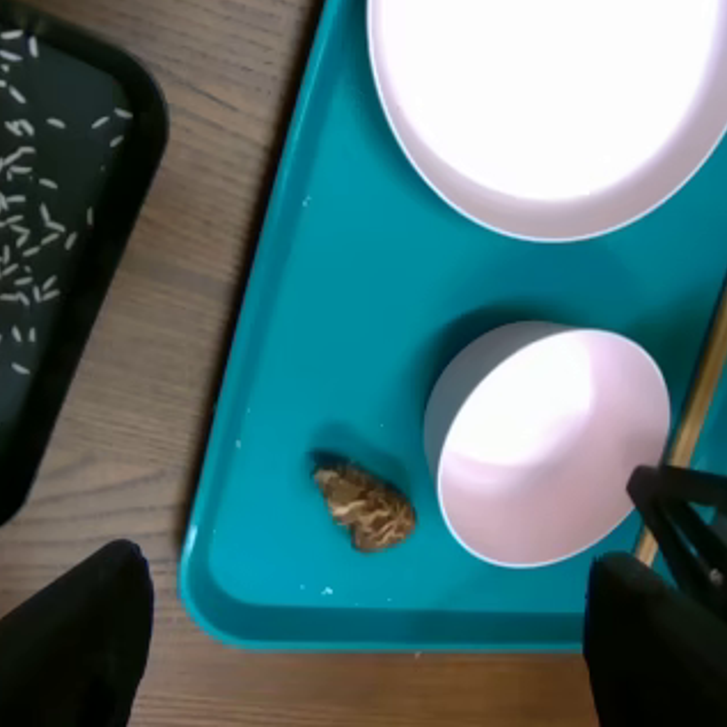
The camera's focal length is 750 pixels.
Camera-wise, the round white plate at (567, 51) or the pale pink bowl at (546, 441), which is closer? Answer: When the round white plate at (567, 51) and the pale pink bowl at (546, 441) are compared by distance to the camera, the closer is the round white plate.
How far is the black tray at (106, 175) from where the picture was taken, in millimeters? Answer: Along the camera's viewing axis, the black tray at (106, 175) is 280 mm out.
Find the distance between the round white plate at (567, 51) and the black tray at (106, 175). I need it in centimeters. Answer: The estimated distance from the black tray at (106, 175) to the round white plate at (567, 51) is 19.9 cm.
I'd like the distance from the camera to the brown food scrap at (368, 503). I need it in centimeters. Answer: The brown food scrap at (368, 503) appears at a camera distance of 33.8 cm.
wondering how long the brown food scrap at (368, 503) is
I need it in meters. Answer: A ruler laid along the brown food scrap at (368, 503) would read about 0.052 m.
